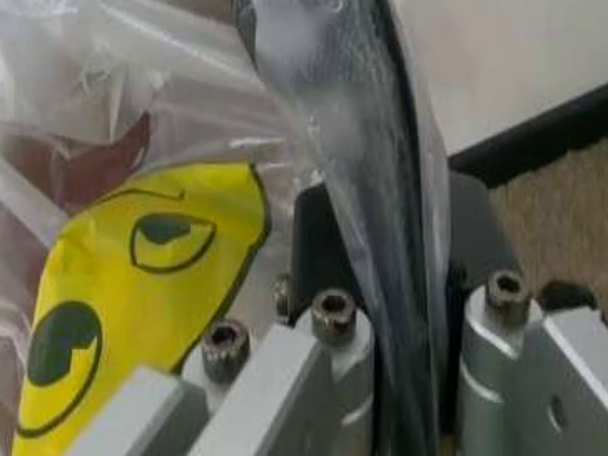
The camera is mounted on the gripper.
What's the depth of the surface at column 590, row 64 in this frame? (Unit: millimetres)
about 467 mm

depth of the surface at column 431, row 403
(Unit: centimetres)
about 9.7 cm

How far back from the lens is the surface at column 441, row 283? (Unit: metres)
about 0.098 m

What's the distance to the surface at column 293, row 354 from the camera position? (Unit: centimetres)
about 7.7 cm

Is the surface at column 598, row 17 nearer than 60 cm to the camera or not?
yes

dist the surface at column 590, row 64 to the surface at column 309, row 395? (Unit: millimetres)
about 484 mm

